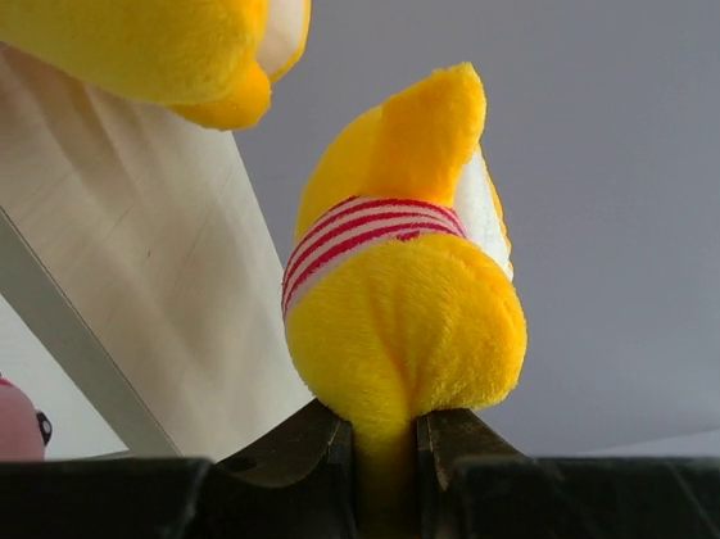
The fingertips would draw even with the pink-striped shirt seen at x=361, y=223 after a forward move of 0.4 inches.
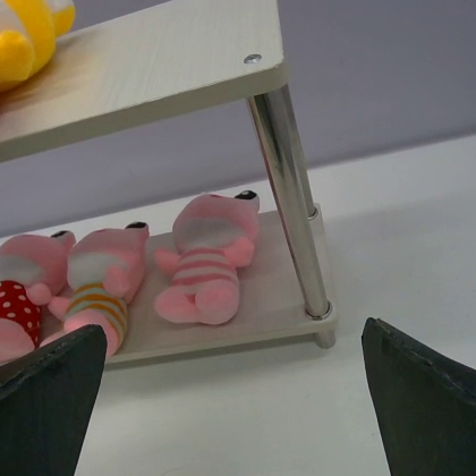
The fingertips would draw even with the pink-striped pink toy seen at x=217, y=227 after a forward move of 11.3 inches.
